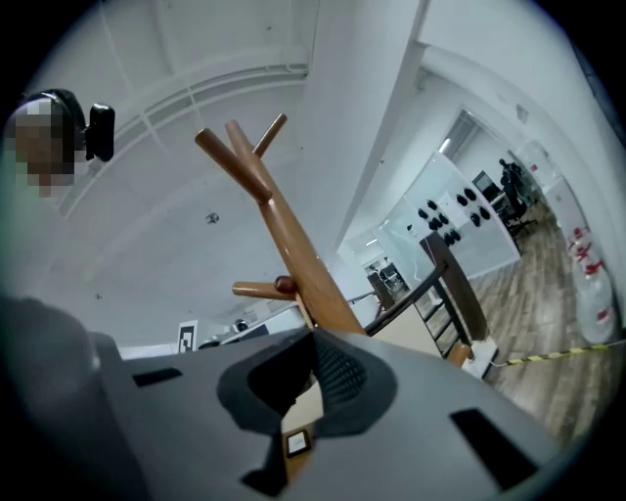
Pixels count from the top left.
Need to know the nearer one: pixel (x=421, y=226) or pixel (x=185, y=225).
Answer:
pixel (x=185, y=225)
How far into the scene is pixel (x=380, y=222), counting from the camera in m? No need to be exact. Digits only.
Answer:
4.1
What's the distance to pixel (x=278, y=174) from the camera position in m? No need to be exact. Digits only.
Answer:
2.6
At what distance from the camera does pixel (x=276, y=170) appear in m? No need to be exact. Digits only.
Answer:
2.5
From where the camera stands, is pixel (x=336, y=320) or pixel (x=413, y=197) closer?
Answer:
pixel (x=336, y=320)
